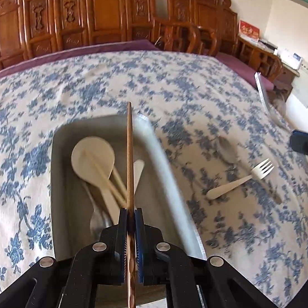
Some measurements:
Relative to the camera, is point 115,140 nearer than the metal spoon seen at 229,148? Yep
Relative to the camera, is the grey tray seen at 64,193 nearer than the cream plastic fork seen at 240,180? Yep
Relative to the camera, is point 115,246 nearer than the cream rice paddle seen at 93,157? Yep
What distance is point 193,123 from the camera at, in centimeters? 31.8 centimeters.
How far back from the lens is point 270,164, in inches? It's 11.3 inches away.
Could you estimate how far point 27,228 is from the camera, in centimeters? About 15.3 centimeters.
